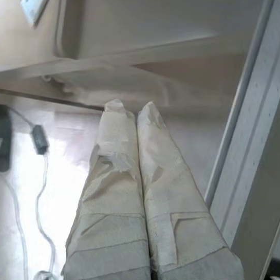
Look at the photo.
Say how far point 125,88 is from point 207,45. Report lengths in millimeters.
Roughly 864 mm.
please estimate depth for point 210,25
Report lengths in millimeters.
Roughly 345 mm.
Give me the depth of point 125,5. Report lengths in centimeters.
Roughly 44.3 cm.
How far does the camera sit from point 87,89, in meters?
Roughly 1.345 m.
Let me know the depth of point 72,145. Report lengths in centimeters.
Roughly 211.9 cm.
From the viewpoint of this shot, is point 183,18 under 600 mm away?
Yep.
